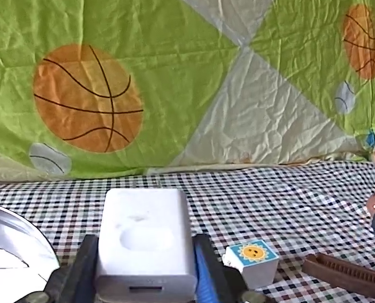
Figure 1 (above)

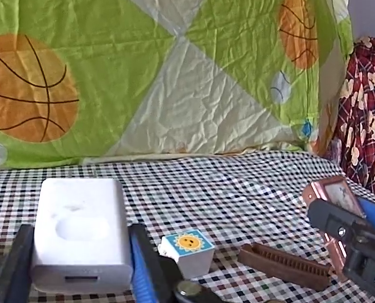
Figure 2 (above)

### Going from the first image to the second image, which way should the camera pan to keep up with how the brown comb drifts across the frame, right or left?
left

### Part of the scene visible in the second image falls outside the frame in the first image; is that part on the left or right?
right

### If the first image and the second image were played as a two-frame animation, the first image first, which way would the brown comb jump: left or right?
left

